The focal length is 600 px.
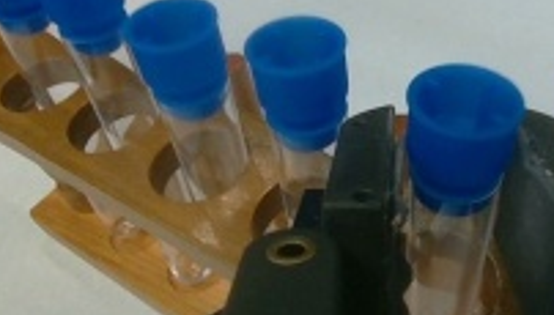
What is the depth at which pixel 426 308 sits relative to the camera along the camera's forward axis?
0.290ft

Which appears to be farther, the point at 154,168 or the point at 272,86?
the point at 154,168

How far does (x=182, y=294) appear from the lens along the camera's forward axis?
0.20 metres

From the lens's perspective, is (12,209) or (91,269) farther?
(12,209)

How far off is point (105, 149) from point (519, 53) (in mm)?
191

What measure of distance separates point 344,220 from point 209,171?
0.06 metres

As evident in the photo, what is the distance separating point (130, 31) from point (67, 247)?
152 millimetres

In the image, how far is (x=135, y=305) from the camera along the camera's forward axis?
22.4cm

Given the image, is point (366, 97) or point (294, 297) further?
point (366, 97)

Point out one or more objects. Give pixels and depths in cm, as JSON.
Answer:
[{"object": "wooden rack", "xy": [86, 157], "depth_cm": 15.1}]

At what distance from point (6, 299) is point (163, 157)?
12.7 cm

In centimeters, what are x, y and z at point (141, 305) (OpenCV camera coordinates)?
(-4.5, 5.1, 22.3)

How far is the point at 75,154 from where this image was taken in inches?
5.99

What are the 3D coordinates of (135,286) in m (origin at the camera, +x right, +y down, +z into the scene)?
(-0.045, 0.043, 0.213)

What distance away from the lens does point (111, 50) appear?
0.14 meters

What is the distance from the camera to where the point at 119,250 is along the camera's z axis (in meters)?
0.22

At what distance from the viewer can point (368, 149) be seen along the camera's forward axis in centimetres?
8.4

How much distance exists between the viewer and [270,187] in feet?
0.43
